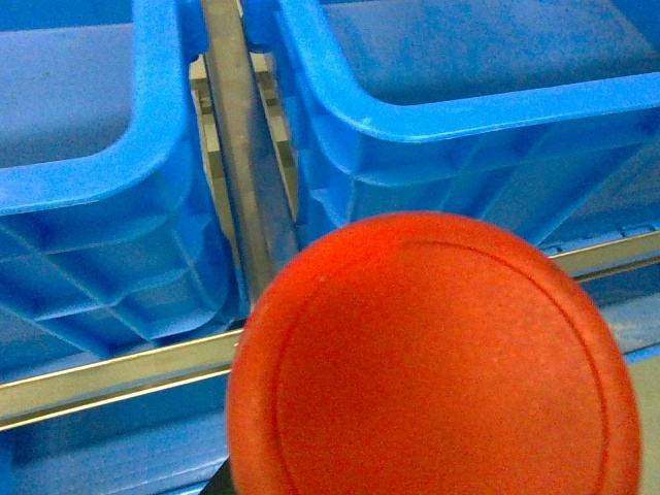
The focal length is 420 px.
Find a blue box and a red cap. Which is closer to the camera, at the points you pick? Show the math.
Blue box: pixel (118, 263), depth ≈ 15.1 cm
Red cap: pixel (420, 358), depth ≈ 7.0 cm
Depths: 7.0 < 15.1
Answer: red cap
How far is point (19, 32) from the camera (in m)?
0.35
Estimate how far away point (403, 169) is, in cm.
14.7
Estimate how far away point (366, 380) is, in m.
0.07
